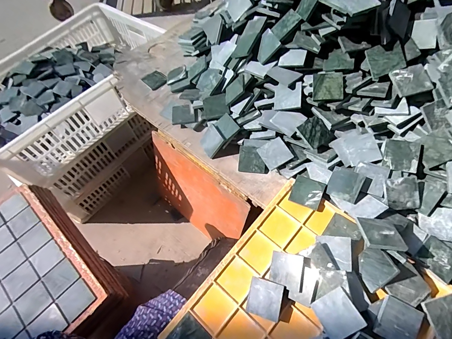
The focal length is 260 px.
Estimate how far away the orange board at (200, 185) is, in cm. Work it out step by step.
Edges: (151, 139), (248, 215)
Physical size ≈ 39.8 cm
Size in the image = √((248 − 151)² + (215 − 139)²) = 123 px
Depth = focal length × physical size / size in the image = 260 × 39.8 / 123 = 84.1 cm
